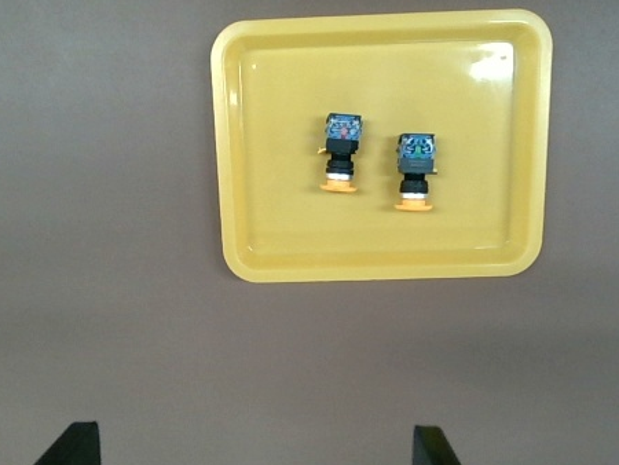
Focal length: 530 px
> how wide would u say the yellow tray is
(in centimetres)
33.2
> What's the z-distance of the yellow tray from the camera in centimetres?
54.6
